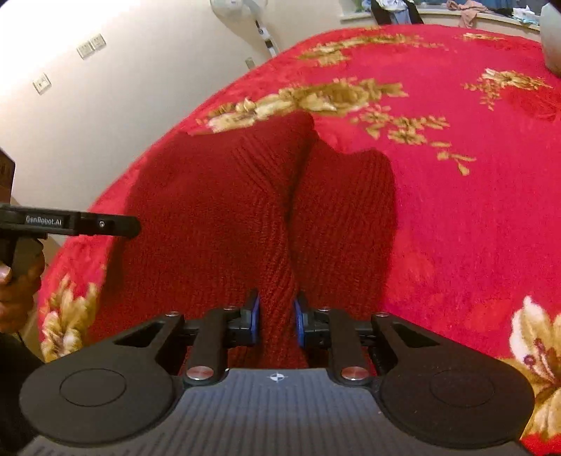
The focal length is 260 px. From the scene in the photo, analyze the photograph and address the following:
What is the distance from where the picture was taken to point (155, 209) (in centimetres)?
22.6

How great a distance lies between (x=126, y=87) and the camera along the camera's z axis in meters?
1.17

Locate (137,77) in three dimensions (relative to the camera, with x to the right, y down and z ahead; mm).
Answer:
(-822, -935, 1199)

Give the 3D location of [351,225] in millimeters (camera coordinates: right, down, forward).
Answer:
(54, -7, 187)

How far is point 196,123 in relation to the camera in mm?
638

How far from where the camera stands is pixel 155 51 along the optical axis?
1213mm

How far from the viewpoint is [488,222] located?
18.0 centimetres

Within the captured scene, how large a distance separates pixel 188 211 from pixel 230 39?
2.04 metres

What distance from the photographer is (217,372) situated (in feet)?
0.19

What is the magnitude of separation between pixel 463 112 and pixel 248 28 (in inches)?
76.46

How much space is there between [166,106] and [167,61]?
32.0 cm

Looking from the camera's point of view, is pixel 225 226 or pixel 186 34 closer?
pixel 225 226

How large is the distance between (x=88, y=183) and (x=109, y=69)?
66.7cm

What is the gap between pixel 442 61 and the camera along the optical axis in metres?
0.45

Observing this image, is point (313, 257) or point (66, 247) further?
point (66, 247)

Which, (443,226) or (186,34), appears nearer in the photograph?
(443,226)

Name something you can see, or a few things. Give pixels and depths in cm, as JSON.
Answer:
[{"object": "cream wall", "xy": [105, 87], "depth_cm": 107.0}, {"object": "standing fan", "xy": [252, 13], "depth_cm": 139.3}]

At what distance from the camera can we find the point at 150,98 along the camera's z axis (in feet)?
4.32
